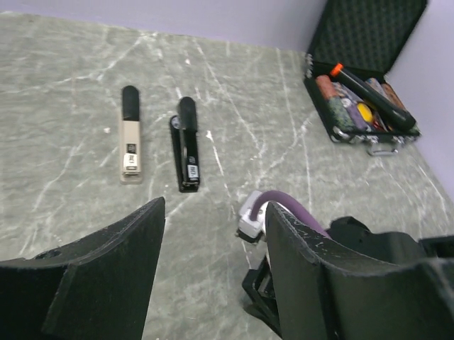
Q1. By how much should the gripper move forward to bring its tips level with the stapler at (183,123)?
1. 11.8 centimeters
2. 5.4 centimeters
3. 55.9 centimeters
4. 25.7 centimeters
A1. 4

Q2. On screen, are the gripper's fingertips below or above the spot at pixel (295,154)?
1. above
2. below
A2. 2

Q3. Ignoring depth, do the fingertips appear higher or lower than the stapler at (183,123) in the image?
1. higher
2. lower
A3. 2

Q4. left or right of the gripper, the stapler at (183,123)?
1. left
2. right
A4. 1

